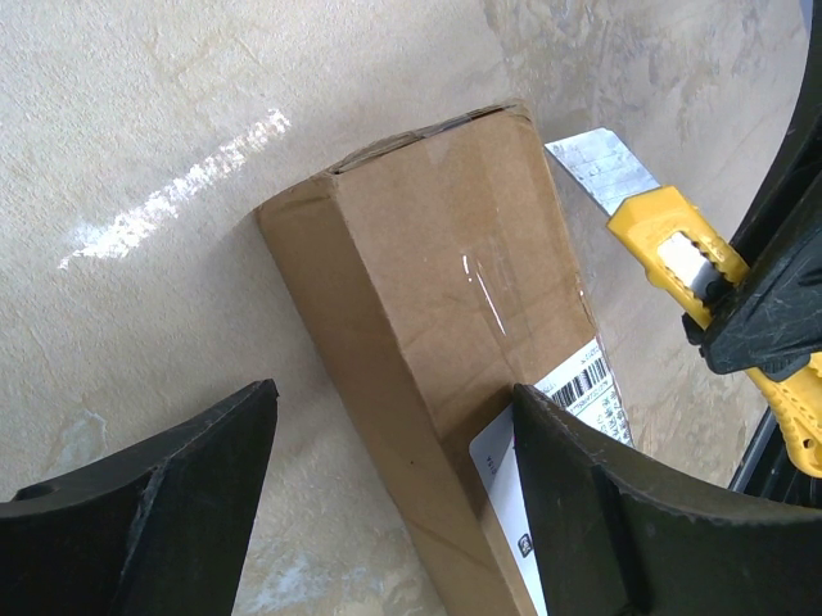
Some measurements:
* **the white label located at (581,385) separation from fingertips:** 6.5 cm.
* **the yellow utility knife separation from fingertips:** 10.2 cm.
